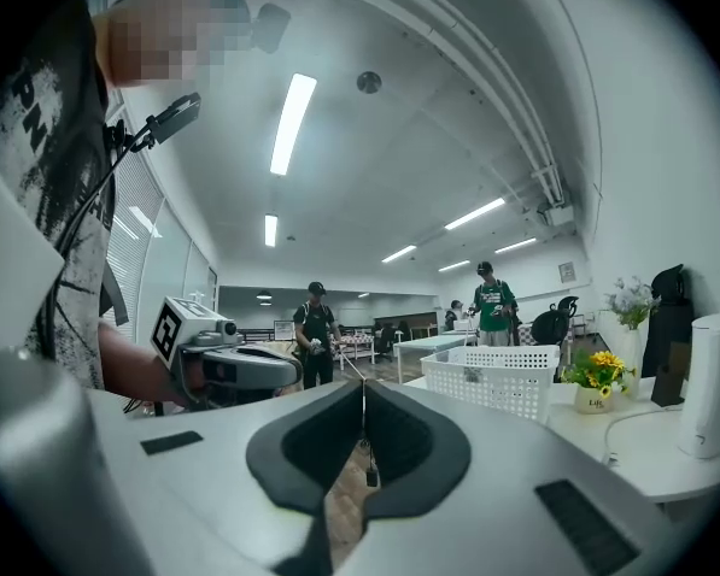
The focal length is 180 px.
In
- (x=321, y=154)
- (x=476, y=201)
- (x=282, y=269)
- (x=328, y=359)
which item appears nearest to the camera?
(x=328, y=359)

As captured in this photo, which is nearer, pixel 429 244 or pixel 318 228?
pixel 318 228

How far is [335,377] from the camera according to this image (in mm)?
3538

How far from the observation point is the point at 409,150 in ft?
8.14

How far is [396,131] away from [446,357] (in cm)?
298.5

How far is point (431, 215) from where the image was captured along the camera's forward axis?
166.89 inches

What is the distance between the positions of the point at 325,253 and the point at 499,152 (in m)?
5.09

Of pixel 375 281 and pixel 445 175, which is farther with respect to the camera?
pixel 375 281

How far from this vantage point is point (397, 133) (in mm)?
2183

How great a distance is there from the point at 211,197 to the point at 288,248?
2.59m

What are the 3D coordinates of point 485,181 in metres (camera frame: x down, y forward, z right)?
(-2.166, 2.938, 2.517)

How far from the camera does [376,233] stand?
508.5 cm

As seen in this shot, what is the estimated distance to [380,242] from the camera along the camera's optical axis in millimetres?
5647

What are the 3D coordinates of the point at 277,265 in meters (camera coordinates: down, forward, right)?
(-0.633, 4.916, -2.323)

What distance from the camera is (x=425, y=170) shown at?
2.89 m

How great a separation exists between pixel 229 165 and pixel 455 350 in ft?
12.59

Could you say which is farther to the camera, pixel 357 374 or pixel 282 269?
pixel 282 269

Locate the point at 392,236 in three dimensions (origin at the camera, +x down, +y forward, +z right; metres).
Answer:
(-1.526, 5.263, 0.964)

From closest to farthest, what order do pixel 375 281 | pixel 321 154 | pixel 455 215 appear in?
pixel 321 154
pixel 455 215
pixel 375 281

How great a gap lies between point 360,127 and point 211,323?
9.803ft

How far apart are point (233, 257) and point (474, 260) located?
7.48 meters

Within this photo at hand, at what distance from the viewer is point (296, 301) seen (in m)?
6.05

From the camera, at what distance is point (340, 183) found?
321.6cm
